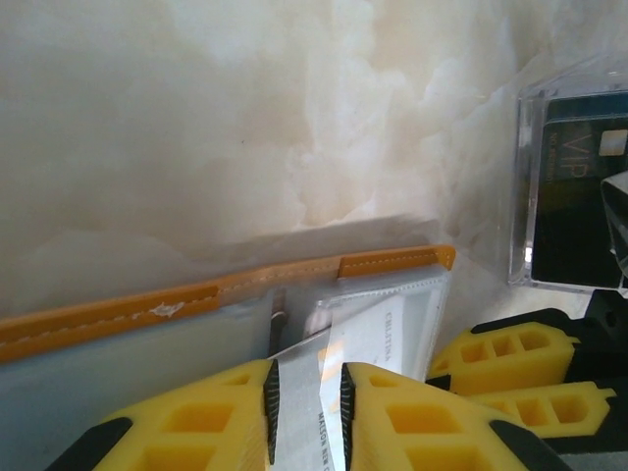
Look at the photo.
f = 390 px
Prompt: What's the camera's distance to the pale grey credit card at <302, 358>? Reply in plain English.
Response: The pale grey credit card at <302, 358> lies at roughly 9.6 cm from the camera.

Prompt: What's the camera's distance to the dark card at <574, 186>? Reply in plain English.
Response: The dark card at <574, 186> lies at roughly 17.6 cm from the camera.

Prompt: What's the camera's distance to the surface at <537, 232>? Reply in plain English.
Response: The surface at <537, 232> lies at roughly 19.4 cm from the camera.

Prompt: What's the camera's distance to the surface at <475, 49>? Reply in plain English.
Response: The surface at <475, 49> lies at roughly 14.1 cm from the camera.

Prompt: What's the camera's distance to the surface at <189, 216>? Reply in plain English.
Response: The surface at <189, 216> lies at roughly 9.0 cm from the camera.

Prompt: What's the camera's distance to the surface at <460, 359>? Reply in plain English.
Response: The surface at <460, 359> lies at roughly 16.0 cm from the camera.

